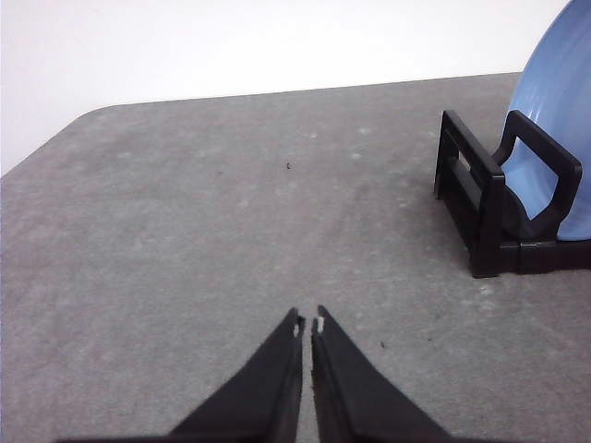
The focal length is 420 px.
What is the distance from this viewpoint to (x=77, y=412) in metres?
0.23

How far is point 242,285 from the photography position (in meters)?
0.31

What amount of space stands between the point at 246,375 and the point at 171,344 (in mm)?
201

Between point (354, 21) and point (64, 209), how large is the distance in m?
0.48

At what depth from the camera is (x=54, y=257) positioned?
14.11 inches

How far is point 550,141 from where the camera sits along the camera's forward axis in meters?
0.28

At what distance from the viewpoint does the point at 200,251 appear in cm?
34.8

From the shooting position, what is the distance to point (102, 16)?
64.5 cm

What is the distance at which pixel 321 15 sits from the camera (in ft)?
2.10

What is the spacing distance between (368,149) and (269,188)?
0.13m

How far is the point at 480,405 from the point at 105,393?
0.20 metres

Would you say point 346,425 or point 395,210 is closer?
point 346,425

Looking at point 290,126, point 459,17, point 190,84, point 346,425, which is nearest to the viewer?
point 346,425

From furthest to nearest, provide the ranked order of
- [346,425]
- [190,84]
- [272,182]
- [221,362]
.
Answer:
[190,84]
[272,182]
[221,362]
[346,425]

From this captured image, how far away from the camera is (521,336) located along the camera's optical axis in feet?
0.82

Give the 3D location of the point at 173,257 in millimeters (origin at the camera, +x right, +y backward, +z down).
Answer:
(-110, -344, 30)

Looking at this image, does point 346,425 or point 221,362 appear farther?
point 221,362

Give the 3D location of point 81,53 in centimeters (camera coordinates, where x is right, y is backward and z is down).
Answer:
(-36.1, -67.5, -26.7)

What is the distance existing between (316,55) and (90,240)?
45.9cm

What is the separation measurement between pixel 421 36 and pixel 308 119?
238 mm

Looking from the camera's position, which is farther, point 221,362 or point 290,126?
point 290,126

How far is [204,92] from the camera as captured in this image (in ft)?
2.31

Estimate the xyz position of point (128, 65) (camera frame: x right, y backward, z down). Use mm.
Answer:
(-290, -685, -251)
